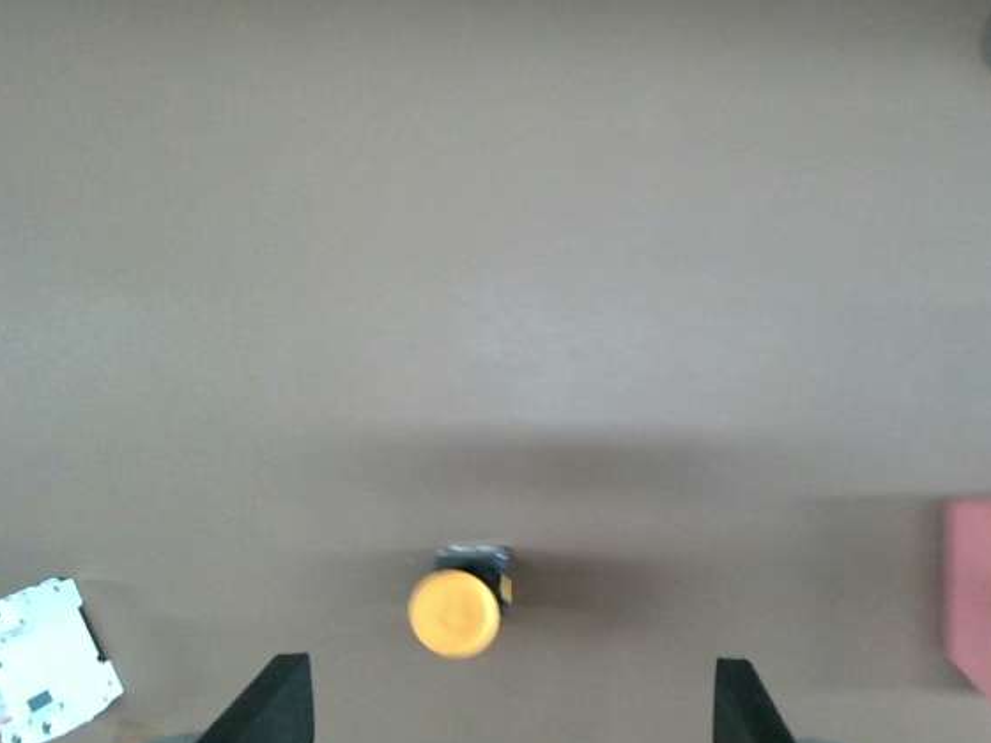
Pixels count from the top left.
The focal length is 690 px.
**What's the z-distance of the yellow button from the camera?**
About 304 mm from the camera.

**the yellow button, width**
About 40 mm, judging by the image.

